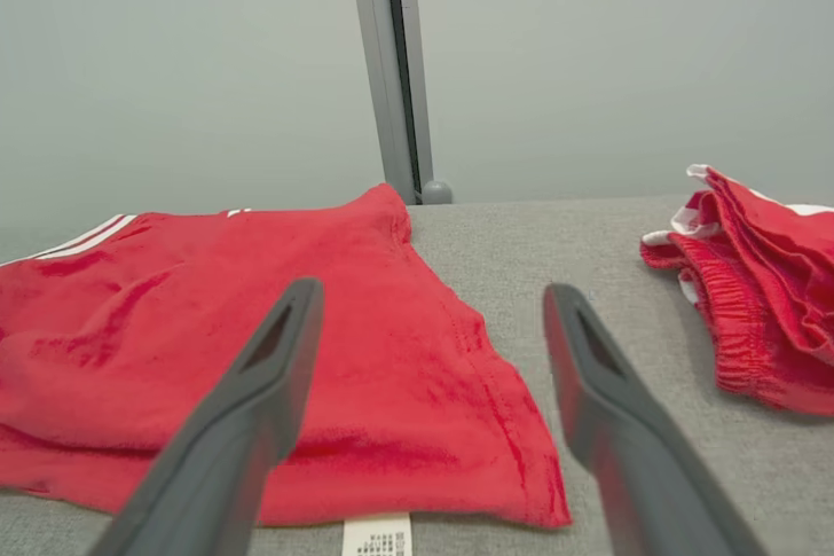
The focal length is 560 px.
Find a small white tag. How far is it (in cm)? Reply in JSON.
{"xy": [378, 534], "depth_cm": 20.2}
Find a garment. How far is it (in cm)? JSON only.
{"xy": [16, 374], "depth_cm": 23.8}
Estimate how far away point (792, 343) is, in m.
0.222
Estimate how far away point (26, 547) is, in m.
0.209
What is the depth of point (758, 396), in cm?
22.7
